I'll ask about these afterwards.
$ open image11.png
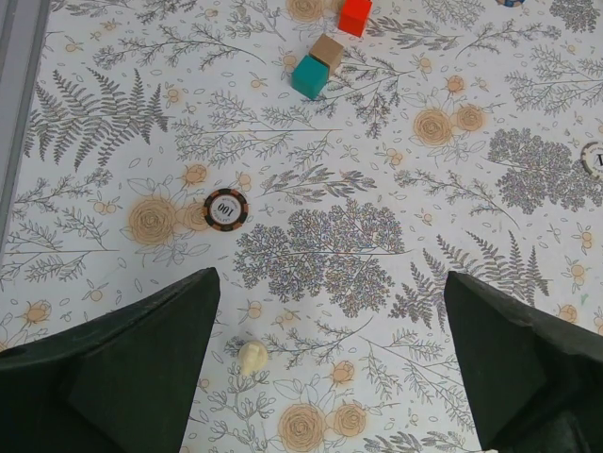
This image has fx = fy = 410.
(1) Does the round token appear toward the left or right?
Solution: right
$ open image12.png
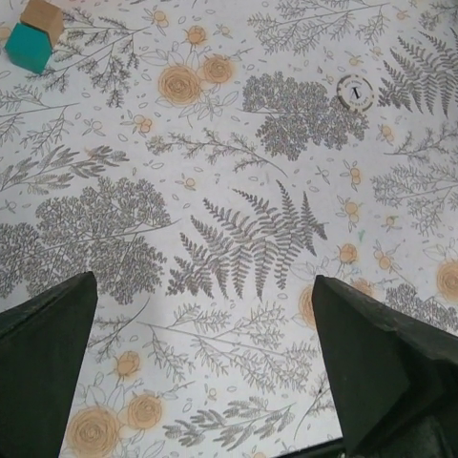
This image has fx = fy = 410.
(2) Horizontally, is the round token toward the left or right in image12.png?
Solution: right
